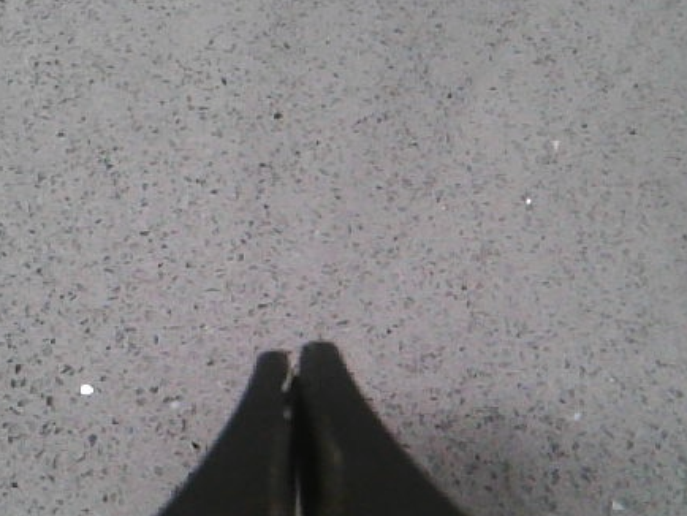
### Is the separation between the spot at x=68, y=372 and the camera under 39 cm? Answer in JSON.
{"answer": true}

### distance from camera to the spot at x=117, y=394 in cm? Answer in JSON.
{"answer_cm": 24.5}

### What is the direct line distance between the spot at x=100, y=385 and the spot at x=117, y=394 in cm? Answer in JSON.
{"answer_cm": 0.6}

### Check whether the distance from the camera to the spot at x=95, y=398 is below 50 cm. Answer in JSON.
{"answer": true}

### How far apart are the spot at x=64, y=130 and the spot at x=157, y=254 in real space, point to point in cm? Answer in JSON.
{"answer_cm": 6.3}

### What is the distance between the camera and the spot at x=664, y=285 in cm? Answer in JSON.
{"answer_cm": 29.8}

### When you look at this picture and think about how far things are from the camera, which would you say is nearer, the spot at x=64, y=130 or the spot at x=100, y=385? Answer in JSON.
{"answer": "spot at x=100, y=385"}

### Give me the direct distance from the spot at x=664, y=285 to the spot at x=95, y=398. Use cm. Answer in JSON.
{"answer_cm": 20.5}

